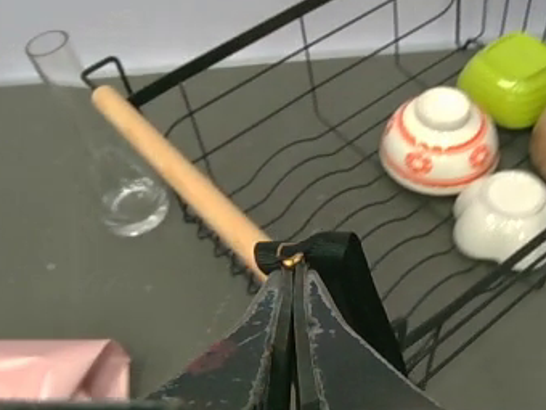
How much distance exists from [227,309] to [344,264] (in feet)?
1.399

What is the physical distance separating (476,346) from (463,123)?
198mm

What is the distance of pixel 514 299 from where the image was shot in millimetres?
512

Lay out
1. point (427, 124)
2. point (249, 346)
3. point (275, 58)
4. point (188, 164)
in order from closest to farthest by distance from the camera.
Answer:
point (249, 346), point (188, 164), point (427, 124), point (275, 58)

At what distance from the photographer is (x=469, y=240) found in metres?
0.524

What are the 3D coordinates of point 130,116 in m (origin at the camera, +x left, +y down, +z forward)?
(0.096, -0.060, 0.433)

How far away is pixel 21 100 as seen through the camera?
84.5cm

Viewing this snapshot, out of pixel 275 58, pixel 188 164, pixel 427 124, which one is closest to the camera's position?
pixel 188 164

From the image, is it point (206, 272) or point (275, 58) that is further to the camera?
point (275, 58)

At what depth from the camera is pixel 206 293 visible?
22.95 inches

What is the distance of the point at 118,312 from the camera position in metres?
0.588

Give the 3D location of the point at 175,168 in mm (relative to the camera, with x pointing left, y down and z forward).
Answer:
(60, -23, 395)

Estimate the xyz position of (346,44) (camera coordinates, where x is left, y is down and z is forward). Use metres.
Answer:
(-0.093, -0.203, 0.789)

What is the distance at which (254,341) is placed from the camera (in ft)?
0.324

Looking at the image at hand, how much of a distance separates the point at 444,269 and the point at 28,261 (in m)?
0.412

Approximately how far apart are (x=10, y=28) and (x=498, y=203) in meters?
0.663

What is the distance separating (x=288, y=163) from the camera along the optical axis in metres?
0.669

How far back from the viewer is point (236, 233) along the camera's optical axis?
13.90 inches

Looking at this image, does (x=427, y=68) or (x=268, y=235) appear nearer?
(x=268, y=235)

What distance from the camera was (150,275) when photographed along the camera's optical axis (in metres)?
0.609

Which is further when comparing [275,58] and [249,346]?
[275,58]

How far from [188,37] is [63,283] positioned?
365mm

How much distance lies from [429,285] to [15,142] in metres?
0.535
